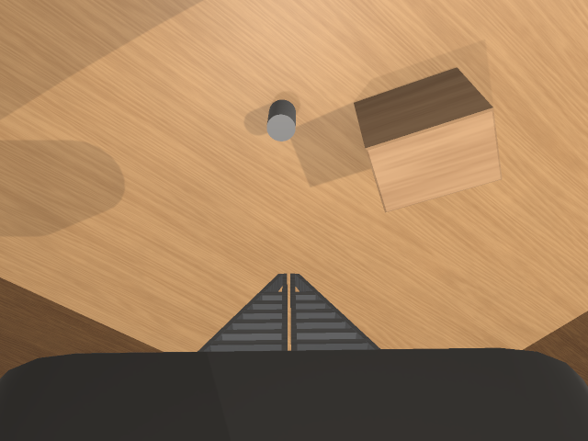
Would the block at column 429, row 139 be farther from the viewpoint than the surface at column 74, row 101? no
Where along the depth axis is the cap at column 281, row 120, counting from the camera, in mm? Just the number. 338
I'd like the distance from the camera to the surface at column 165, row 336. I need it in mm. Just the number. 526
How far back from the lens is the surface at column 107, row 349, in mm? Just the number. 1577
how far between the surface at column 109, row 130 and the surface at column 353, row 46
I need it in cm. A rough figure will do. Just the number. 21
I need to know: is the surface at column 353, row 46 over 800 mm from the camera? no
